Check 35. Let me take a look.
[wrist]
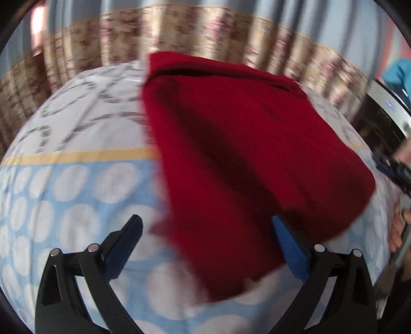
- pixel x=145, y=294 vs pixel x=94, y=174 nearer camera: pixel x=145, y=294
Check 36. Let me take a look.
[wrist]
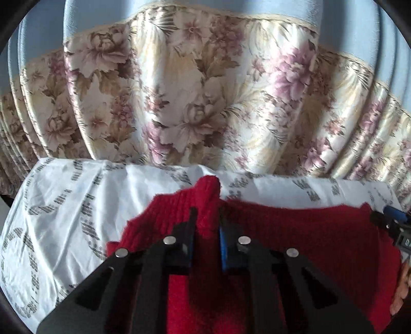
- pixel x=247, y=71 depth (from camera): 269 mm
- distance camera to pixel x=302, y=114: 382 mm
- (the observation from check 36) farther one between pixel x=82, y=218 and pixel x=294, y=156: pixel x=294, y=156
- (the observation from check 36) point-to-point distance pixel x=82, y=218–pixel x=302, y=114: 548 mm
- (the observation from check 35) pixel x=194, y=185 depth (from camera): 139 mm
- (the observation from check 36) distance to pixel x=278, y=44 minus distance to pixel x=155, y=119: -102 mm
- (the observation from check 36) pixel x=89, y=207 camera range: 167 mm
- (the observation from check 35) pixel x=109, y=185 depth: 136 mm
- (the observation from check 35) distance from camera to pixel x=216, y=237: 117 mm
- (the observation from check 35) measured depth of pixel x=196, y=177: 143 mm
